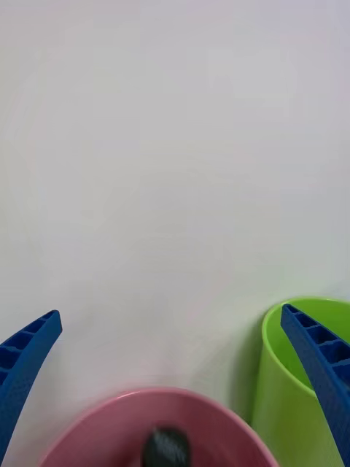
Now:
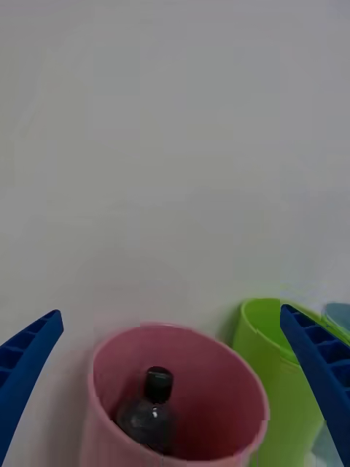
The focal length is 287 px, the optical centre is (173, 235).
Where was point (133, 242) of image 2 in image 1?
[57, 298]
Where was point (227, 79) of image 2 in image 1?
out of view
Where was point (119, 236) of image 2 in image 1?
[27, 297]
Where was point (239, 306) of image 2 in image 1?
[261, 320]
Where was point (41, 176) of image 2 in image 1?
out of view
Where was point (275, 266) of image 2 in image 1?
[304, 257]
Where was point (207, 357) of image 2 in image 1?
[212, 428]
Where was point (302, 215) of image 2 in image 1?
[335, 178]
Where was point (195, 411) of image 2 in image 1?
out of view
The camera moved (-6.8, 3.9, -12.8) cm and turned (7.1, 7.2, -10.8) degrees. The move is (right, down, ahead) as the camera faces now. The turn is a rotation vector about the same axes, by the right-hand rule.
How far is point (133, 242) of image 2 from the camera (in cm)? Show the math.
In image 1: (57, 298)
Lens distortion: small
With the camera's turn undone = (57, 298) rotated by (-7.1, -7.2, 10.8) degrees = (-7, 313)
Disparity in x = -7 - 133 = -140 px
Pixels from centre = -7 - 173 = -180 px
Depth = (focal length × move right - pixels from centre × move ahead) / disparity = (287 × (-6.8) - (-180) × (-12.8)) / (-140) = (-1951.6 - 2304) / (-140) = -4255.6 / (-140) = 30.4 cm
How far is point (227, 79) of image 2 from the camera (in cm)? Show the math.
In image 1: out of view, so can't triangulate
Depth ≈ 30.4 cm
